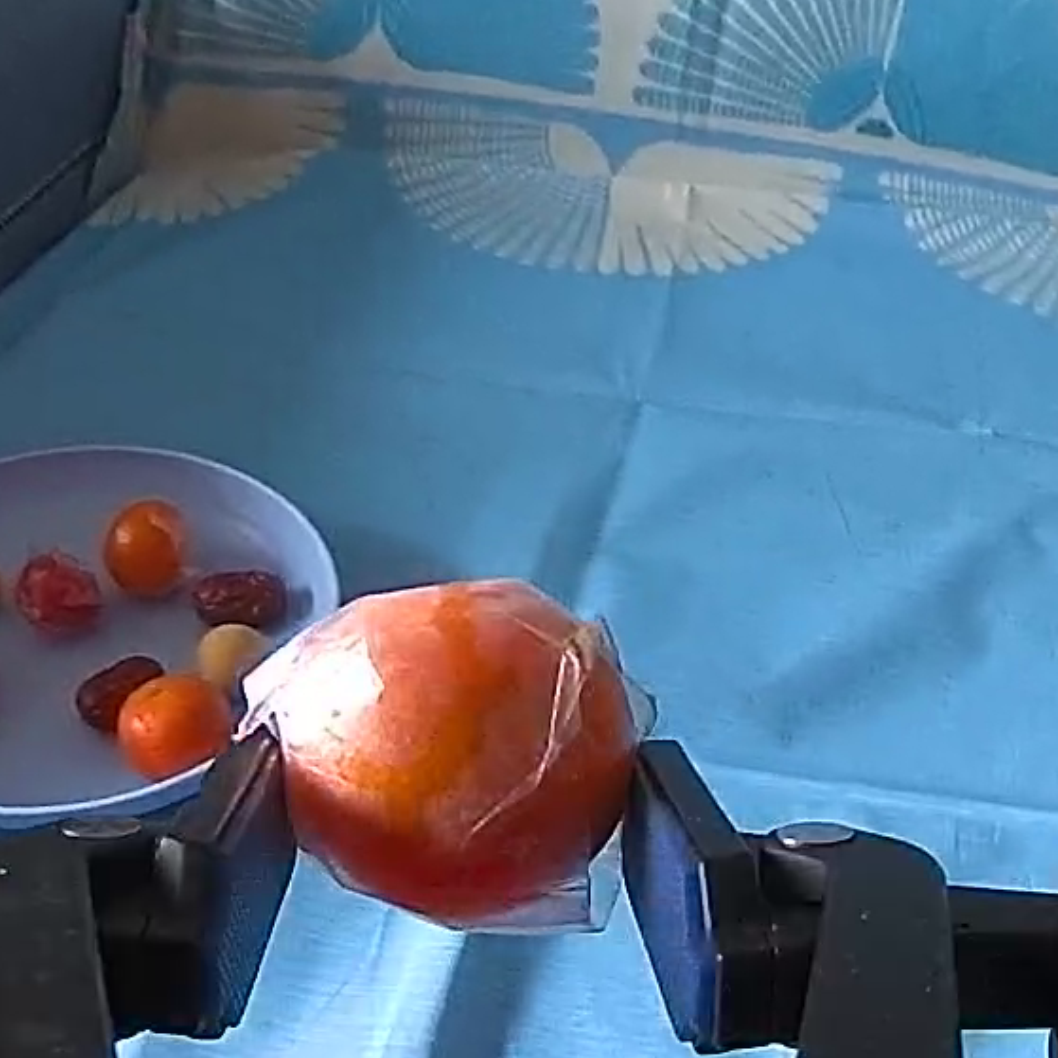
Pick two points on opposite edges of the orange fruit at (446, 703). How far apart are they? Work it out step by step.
Physical size: about 3.1 cm
Endpoints: (419, 588), (496, 913)
Size in pixels = sqrt((496 - 419)^2 + (913 - 588)^2) = 334 px
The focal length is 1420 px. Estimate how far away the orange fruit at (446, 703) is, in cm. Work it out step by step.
Depth = focal length * physical size / size in pixels = 1420 * 3.1 / 334 = 13.2 cm
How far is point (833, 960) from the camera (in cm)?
7.9
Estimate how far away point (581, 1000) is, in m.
0.382
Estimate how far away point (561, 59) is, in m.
0.834
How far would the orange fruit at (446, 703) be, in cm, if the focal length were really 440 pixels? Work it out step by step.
Depth = focal length * physical size / size in pixels = 440 * 3.1 / 334 = 4.1 cm
